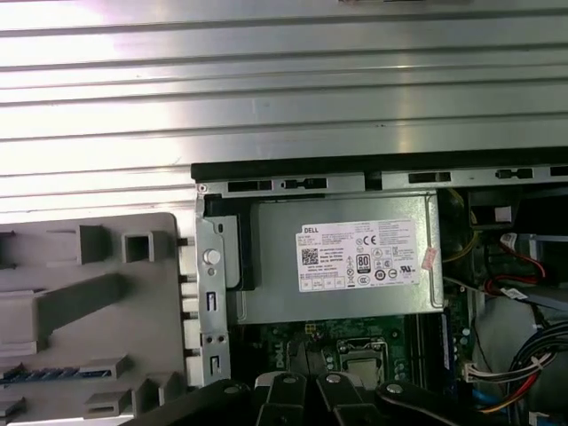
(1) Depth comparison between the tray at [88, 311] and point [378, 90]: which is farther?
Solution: Point [378, 90].
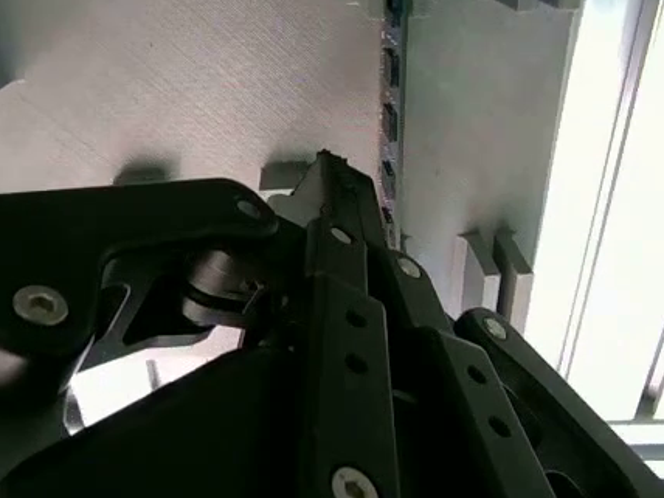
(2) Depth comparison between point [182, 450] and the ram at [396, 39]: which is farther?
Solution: The ram at [396, 39].
